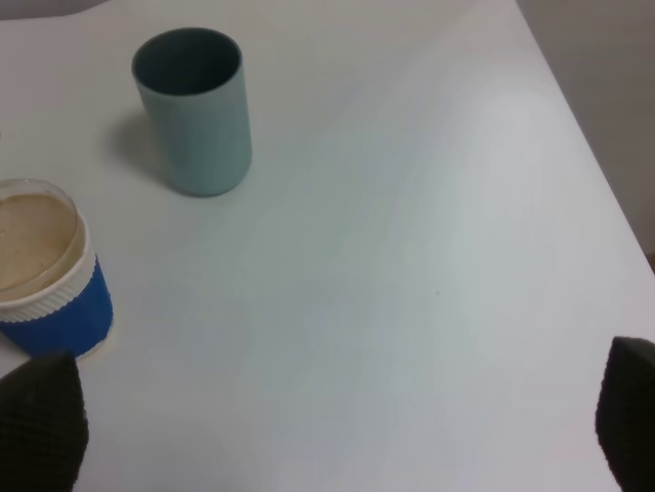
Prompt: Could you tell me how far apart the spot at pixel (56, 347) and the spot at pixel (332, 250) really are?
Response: 18.0 cm

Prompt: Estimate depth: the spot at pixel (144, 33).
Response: 57.8 cm

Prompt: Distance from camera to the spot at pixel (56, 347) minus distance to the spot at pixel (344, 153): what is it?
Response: -13.3 cm

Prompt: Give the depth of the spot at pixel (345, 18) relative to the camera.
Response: 59.7 cm

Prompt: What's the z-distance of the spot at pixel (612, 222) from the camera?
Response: 43.8 cm

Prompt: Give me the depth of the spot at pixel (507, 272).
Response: 41.1 cm

